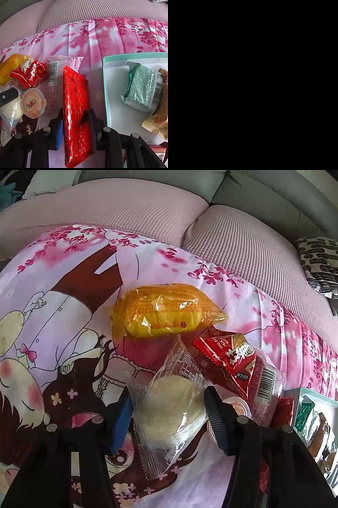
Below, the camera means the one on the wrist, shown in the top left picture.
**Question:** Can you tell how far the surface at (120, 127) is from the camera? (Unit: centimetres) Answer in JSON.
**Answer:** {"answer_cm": 12.3}

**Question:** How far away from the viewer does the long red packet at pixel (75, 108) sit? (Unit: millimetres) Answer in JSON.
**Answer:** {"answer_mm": 107}

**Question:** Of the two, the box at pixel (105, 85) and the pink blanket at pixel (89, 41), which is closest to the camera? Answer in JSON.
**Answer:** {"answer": "box"}

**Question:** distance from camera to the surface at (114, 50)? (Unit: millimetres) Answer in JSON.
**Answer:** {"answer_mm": 172}

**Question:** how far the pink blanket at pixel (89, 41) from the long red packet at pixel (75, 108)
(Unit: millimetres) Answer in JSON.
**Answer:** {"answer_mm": 147}

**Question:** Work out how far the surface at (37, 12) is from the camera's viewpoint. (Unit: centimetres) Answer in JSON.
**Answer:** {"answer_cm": 39.2}

